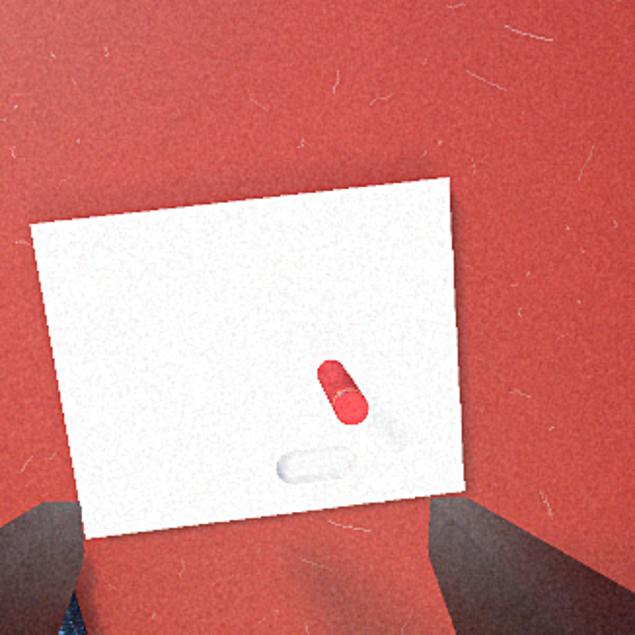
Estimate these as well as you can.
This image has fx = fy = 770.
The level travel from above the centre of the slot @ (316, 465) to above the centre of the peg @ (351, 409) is 3.0 cm.
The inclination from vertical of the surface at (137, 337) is 90 deg.
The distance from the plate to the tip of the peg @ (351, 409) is 3.8 cm.
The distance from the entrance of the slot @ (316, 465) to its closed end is 0.7 cm.
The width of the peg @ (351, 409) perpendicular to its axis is 0.9 cm.
